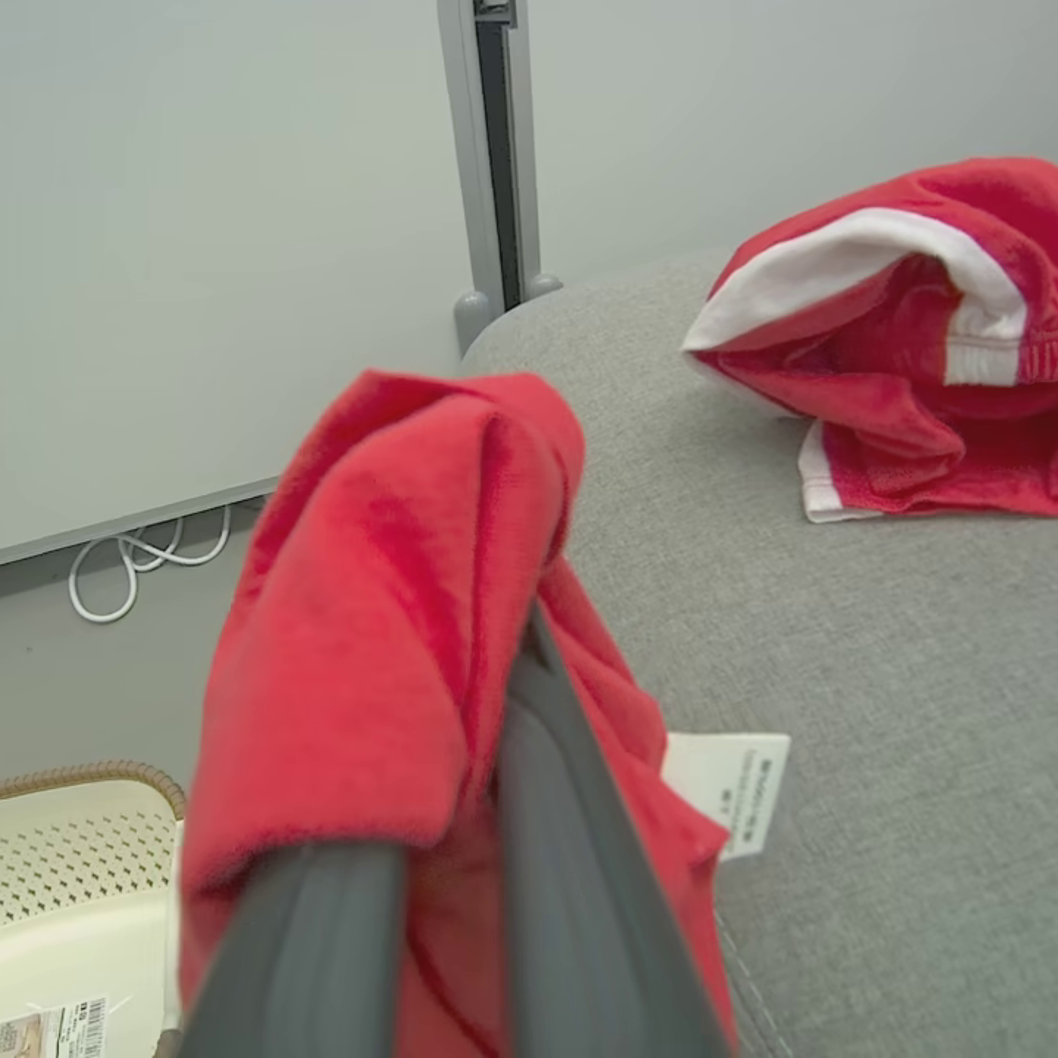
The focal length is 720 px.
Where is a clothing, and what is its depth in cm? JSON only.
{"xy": [977, 310], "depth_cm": 21.4}
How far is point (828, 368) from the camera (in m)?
0.255
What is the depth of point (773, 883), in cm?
19.2
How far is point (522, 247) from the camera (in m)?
0.732
